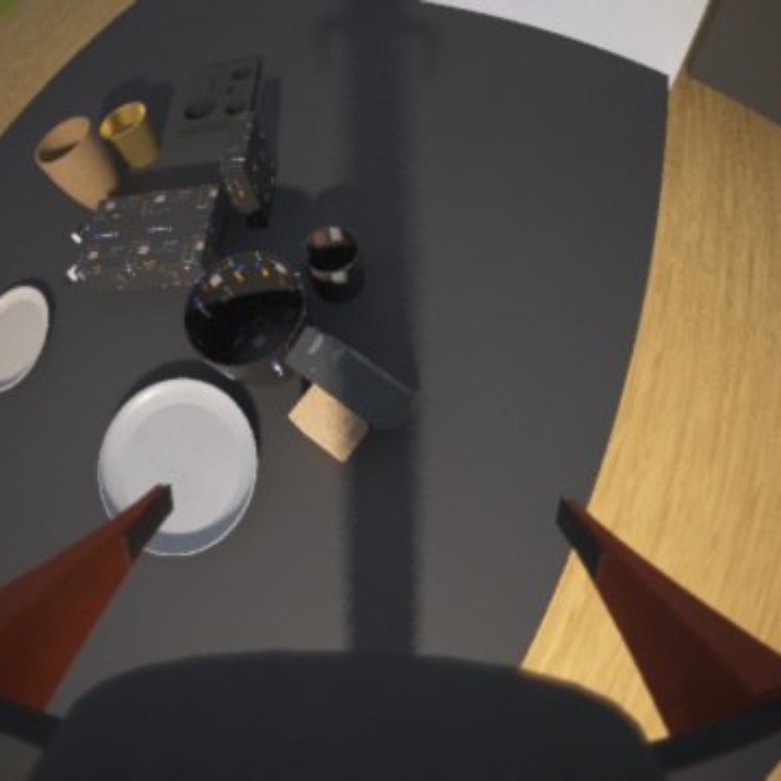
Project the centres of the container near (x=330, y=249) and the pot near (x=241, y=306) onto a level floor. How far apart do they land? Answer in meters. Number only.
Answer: 0.10
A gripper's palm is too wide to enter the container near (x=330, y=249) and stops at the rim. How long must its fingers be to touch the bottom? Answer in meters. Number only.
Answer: 0.06
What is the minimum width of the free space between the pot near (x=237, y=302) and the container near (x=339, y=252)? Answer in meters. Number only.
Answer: 0.02
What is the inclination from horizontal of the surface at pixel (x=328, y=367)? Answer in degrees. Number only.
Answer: 17
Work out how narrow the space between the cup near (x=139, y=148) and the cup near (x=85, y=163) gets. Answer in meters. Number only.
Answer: 0.01
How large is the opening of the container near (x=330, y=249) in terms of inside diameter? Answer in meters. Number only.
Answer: 0.05
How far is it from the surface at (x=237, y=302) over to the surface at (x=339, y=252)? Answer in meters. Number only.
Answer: 0.12
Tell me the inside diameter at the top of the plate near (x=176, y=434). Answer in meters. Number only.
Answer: 0.17
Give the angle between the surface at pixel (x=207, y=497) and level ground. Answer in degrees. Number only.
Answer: 0
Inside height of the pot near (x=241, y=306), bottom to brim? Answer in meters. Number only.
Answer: 0.08
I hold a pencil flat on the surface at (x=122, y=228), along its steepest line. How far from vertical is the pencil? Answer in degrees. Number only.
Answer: 90
